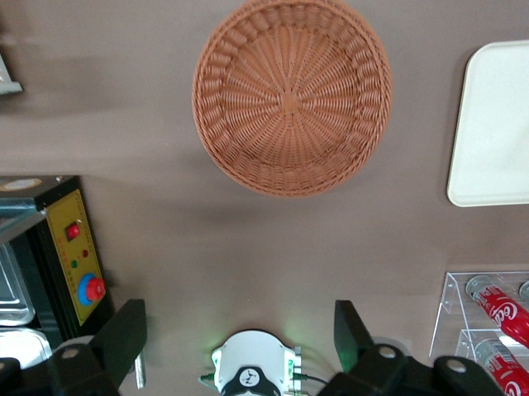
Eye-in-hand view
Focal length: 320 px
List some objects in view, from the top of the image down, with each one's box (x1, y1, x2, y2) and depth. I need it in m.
1. round wicker basket: [193, 0, 392, 197], 0.510 m
2. white rectangular tray: [447, 40, 529, 206], 0.552 m
3. black and yellow machine: [0, 176, 114, 349], 0.516 m
4. clear plastic organizer: [430, 271, 529, 370], 0.684 m
5. red soda bottle: [465, 276, 529, 347], 0.539 m
6. red soda bottle: [475, 339, 529, 396], 0.544 m

